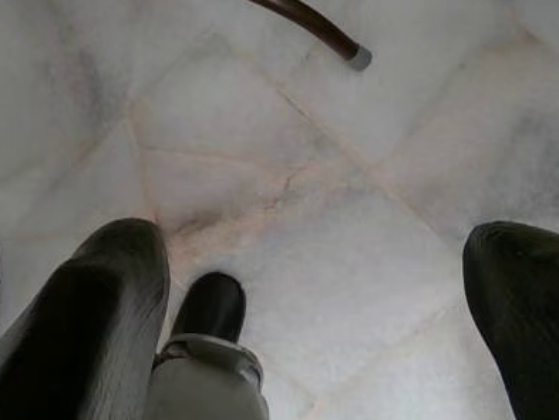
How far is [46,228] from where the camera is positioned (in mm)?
637

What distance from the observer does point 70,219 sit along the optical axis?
0.64 m

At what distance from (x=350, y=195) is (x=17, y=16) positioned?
0.44 metres

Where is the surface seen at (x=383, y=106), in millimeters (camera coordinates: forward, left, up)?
(667, -117, 118)

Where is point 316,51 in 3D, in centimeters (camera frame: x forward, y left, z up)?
(66.6, -4.2, 18.2)

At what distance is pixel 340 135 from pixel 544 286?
59.1cm

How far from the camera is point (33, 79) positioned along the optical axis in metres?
0.65

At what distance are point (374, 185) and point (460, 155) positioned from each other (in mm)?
103

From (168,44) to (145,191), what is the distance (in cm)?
17.3

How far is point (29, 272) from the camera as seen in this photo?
2.079 feet

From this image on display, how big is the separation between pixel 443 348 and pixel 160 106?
0.42 meters

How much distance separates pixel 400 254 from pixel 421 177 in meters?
0.09

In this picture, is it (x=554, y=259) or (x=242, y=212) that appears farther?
(x=242, y=212)

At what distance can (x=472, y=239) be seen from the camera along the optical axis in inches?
4.05

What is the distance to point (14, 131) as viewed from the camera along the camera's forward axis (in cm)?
64.3

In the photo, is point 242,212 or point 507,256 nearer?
point 507,256

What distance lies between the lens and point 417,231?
0.66m

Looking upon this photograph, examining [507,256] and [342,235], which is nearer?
[507,256]

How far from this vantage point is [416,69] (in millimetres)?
672

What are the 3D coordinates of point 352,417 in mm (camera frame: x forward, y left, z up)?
(644, -78, -228)

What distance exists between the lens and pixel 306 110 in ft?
2.17
